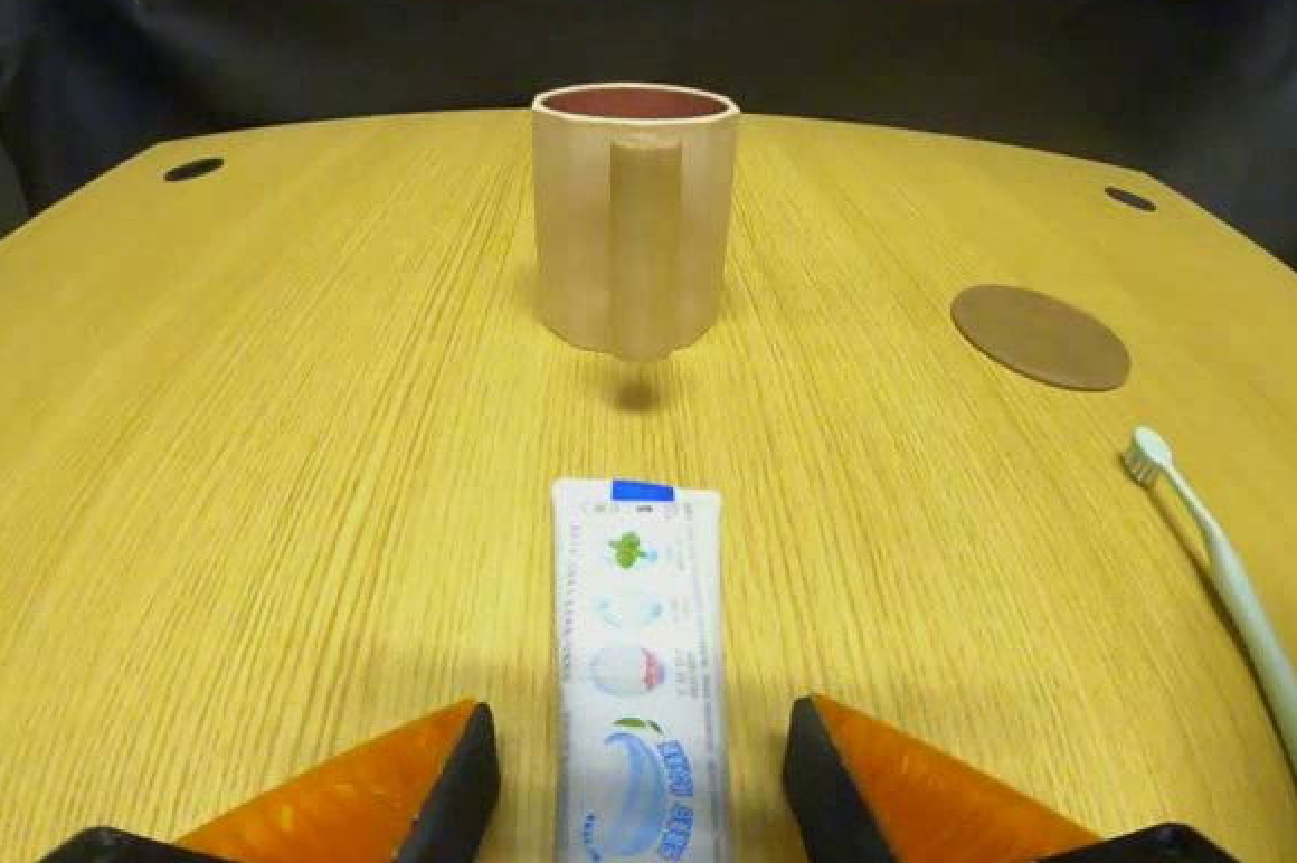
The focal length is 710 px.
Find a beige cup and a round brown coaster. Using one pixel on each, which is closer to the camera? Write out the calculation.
Beige cup: pixel (636, 213), depth ≈ 19.8 cm
Round brown coaster: pixel (1038, 336), depth ≈ 30.3 cm
Comparison: 19.8 < 30.3
Answer: beige cup
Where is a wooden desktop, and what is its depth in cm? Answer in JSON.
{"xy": [121, 508], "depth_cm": 18.7}
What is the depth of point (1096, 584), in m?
0.186
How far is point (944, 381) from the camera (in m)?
0.267
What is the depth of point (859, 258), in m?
0.354
